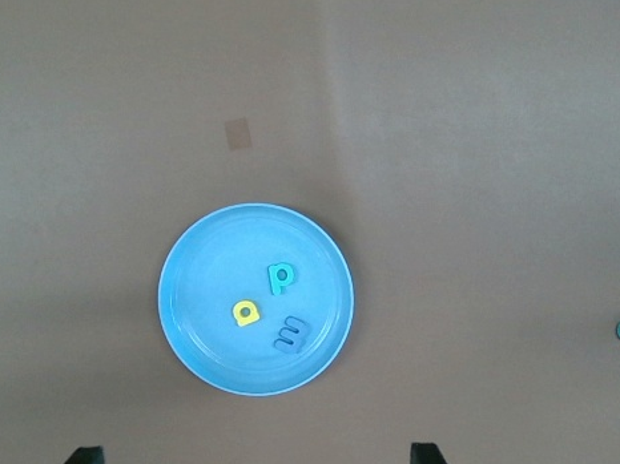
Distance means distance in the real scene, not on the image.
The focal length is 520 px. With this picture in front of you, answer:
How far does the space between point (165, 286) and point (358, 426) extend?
25.5 cm

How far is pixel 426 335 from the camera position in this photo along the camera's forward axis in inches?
21.52

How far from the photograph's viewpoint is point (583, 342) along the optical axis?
0.550 m

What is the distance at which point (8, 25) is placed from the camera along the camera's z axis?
0.517 m

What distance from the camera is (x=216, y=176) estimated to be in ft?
1.743

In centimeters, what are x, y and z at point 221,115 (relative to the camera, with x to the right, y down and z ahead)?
(-9.0, -11.8, 52.8)

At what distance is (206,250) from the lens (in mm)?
528

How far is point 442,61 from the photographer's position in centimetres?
52.9

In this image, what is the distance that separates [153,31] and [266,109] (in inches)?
5.40

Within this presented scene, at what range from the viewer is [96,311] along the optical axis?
53.7 centimetres

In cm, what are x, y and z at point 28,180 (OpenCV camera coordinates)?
(-29.3, -5.4, 52.7)

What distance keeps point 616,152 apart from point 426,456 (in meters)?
0.511

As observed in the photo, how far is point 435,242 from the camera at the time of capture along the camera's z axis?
0.541 meters

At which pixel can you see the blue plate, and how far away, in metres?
(196, 334), 0.533 metres

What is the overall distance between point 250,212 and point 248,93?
0.393 ft
